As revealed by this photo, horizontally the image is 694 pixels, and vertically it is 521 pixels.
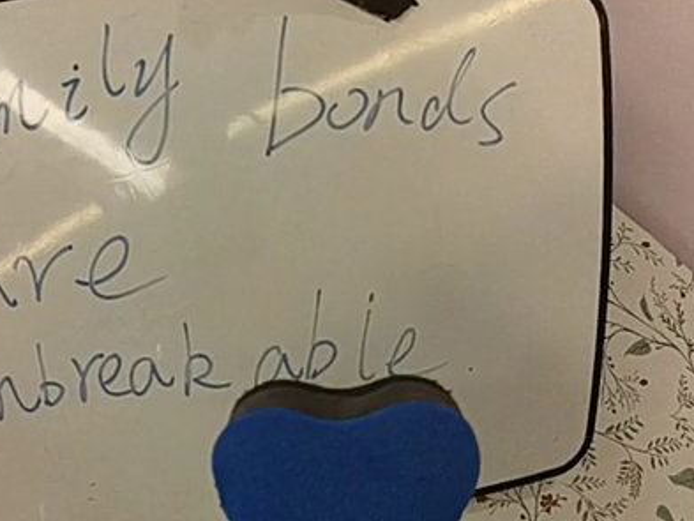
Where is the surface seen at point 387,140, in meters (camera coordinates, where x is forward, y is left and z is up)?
(0.285, -0.019, 0.058)

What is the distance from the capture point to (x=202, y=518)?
0.986 ft

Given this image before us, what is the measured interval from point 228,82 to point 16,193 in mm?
111

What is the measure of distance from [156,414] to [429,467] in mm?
236

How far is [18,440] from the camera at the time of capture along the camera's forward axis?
26.9cm

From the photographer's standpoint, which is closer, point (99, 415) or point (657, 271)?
point (99, 415)

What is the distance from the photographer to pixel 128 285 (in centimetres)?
27.0

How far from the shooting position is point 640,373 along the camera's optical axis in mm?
453

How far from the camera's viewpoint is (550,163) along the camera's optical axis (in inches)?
12.02

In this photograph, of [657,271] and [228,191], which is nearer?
[228,191]

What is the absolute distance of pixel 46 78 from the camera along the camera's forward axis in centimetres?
24.1

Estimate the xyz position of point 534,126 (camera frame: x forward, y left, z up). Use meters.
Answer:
(0.299, -0.098, 0.070)

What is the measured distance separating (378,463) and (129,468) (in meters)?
0.251

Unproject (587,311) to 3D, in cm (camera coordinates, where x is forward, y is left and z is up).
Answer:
(32.7, -13.8, -2.9)

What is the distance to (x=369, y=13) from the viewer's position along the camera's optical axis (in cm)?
26.6

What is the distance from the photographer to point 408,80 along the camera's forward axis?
28.1 cm

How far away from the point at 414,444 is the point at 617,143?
54.2 centimetres

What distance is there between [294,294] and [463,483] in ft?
0.703

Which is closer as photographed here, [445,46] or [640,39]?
[445,46]

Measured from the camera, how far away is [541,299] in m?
0.319

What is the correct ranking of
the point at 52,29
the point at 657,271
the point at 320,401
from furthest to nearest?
1. the point at 657,271
2. the point at 52,29
3. the point at 320,401

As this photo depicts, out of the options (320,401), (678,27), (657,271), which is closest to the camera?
(320,401)

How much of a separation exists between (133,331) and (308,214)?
3.97 inches
